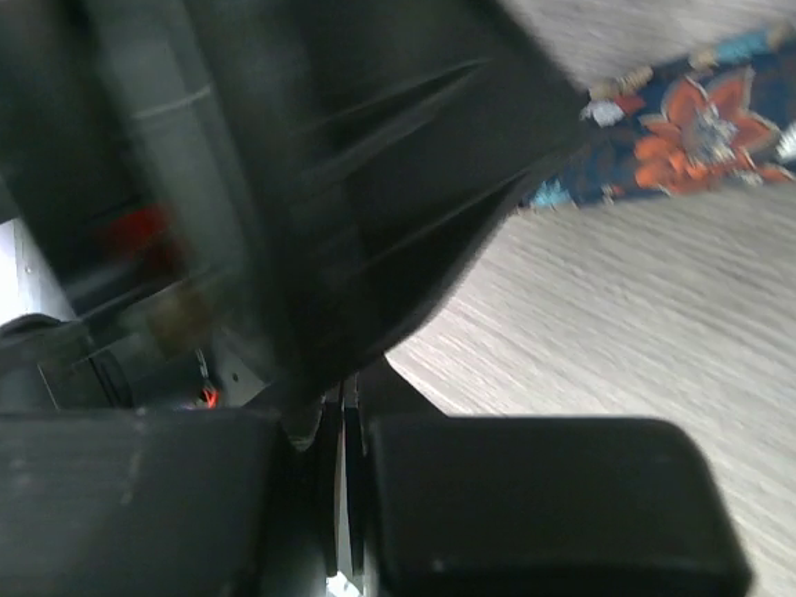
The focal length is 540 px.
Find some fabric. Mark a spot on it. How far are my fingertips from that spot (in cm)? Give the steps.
Where the fingertips would meet: pixel (345, 334), depth ≈ 14.9 cm
Fabric: pixel (702, 120), depth ≈ 15.4 cm
Ahead = object depth - fingertip depth = 15.4 - 14.9 = 0.5 cm
Right of the fingertips ≈ 10.3 cm
Down from the fingertips ≈ -6.1 cm
Distance = sqrt(ahead^2 + right^2 + down^2) = sqrt(0.5^2 + 10.3^2 + (-6.1)^2) = 12.0 cm
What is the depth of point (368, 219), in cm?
7.5
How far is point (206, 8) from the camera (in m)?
0.043
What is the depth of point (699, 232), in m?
0.176
